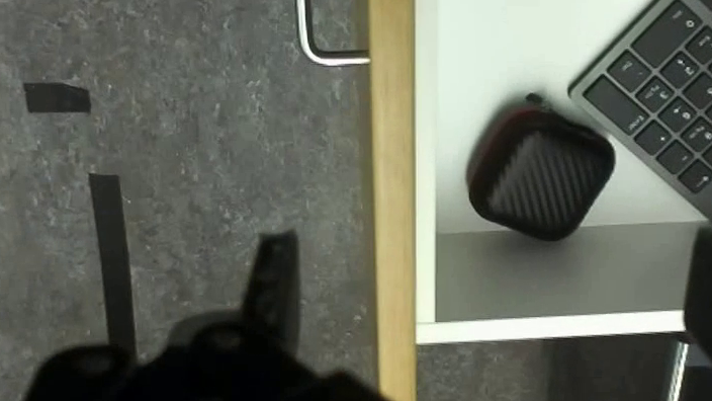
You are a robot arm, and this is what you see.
the case near (543, 173) distance to camera: 41.4 cm
range to point (419, 175): 33.2 cm
point (409, 227) distance from viewpoint: 33.3 cm
sensor-to-point (0, 12) distance: 111.9 cm
distance from camera to point (10, 321): 135.7 cm
straight-line distance point (409, 227) to the case near (543, 173): 11.8 cm
point (10, 321) distance from point (100, 209): 29.5 cm
